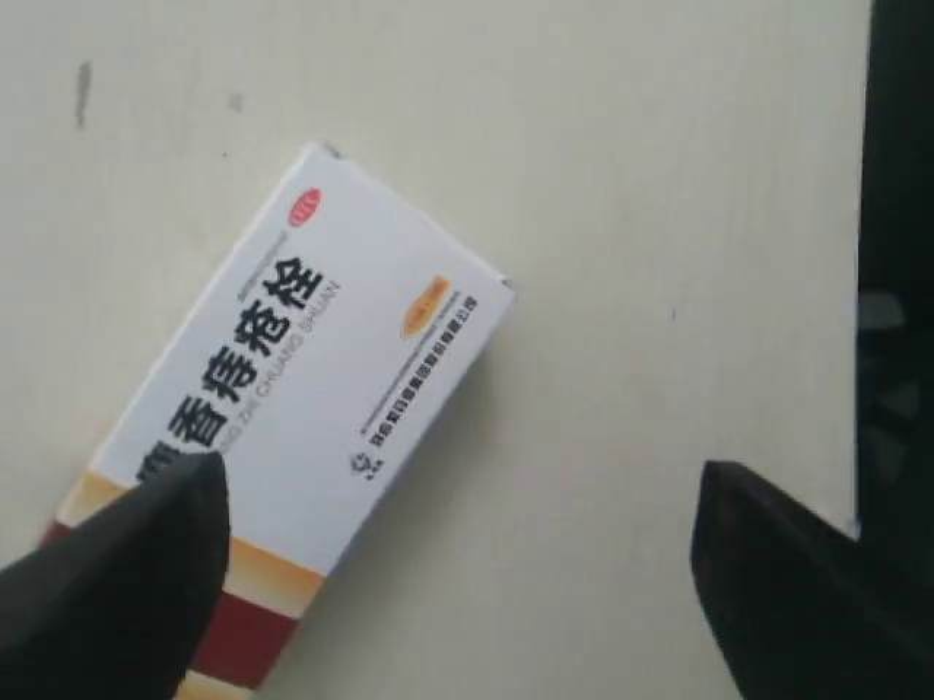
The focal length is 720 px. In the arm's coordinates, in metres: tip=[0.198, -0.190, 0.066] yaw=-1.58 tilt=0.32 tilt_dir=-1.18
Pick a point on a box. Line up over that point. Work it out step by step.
Box: at (342, 321)
Going straight down, the gripper lands at: (410, 410)
Offset right in the picture ≈ -0.015 m
Offset up in the picture ≈ 0.022 m
Picture right, in the arm's axes = (cos(yaw), sin(yaw)) = (cos(-1.58), sin(-1.58)) = (-0.009, -1.000)
Picture up, in the arm's axes = (-sin(yaw), cos(yaw)) = (1.000, -0.009)
Move = offset right × picture right + offset up × picture up = -0.015 × (-0.009, -1.000) + 0.022 × (1.000, -0.009) = (0.022, 0.015) m
Target = tip + move = (0.198, -0.190) + (0.022, 0.015) = (0.220, -0.175) m
Length of the move = √(0.022² + 0.015²) = 0.027 m
Lined up before moving (within 0.02 m)? 0.027 ≥ 0.02, so no
